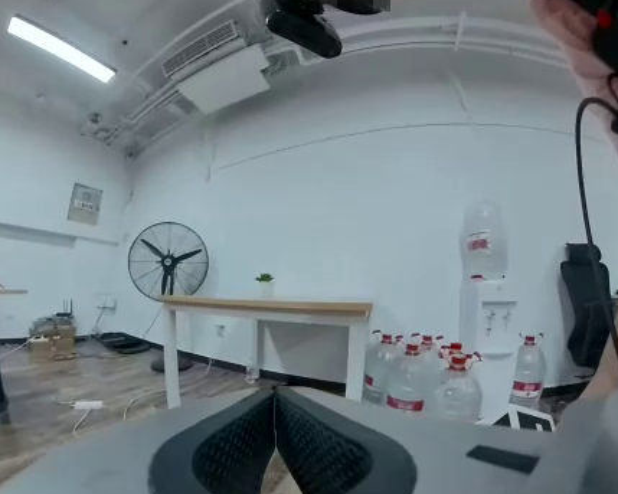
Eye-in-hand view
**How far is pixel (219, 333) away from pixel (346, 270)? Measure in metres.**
1.31

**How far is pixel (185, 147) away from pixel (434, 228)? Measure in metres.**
2.92

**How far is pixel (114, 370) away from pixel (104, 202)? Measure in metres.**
2.46

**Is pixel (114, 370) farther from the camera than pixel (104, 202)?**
No

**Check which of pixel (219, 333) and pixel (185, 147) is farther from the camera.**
pixel (185, 147)

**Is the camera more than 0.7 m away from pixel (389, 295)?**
Yes

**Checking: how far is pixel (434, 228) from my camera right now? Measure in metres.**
1.52

